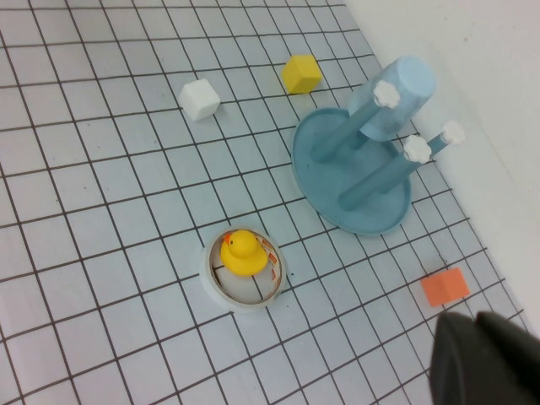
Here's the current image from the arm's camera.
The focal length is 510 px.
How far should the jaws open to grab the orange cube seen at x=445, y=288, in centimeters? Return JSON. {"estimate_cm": 5.2}
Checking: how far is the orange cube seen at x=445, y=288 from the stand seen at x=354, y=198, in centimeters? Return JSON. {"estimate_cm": 15.8}
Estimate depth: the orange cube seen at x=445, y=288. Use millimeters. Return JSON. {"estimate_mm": 632}
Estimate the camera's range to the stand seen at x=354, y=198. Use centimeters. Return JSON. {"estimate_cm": 62.2}
